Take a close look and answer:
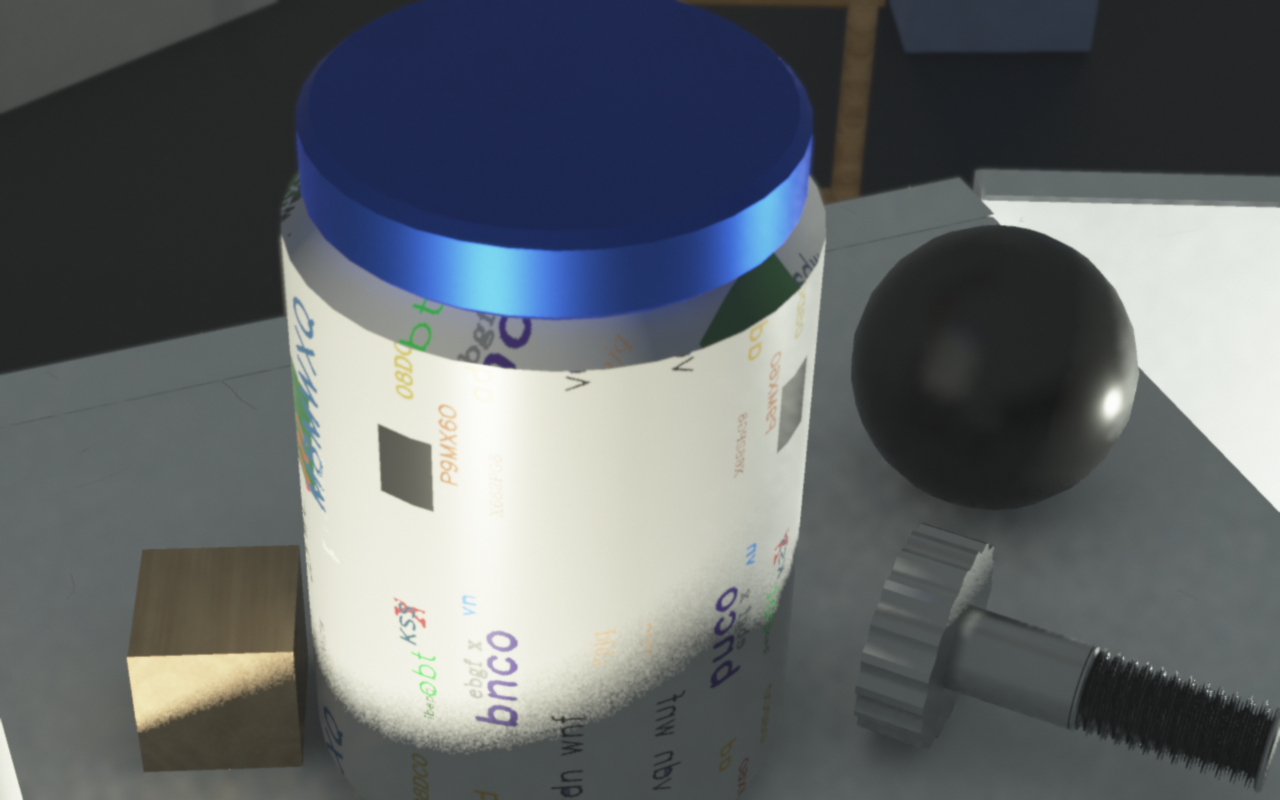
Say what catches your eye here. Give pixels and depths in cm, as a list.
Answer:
- jar [552, 396]: 32.7 cm
- bolt [1031, 671]: 40.0 cm

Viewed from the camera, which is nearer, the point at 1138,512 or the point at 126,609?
the point at 126,609

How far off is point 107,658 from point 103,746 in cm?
2.3

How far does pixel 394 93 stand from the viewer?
345mm

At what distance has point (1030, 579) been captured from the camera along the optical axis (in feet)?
1.495

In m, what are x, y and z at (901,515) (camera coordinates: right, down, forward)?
(0.053, 0.023, 0.470)

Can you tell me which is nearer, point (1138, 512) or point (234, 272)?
point (1138, 512)

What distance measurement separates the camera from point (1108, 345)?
17.41 inches

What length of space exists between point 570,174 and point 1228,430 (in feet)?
1.084

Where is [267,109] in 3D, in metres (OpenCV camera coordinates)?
(-0.534, -0.416, 3.322)

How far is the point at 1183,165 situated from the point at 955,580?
117.38 inches

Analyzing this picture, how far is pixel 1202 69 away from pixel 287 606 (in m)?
3.267

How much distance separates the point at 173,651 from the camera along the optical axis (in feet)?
1.289

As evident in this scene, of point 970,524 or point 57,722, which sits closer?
point 57,722

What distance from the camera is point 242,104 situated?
131.14 inches

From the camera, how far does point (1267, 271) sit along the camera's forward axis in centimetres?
58.1

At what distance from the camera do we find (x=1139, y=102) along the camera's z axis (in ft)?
11.186

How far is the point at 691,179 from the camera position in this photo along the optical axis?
12.91 inches
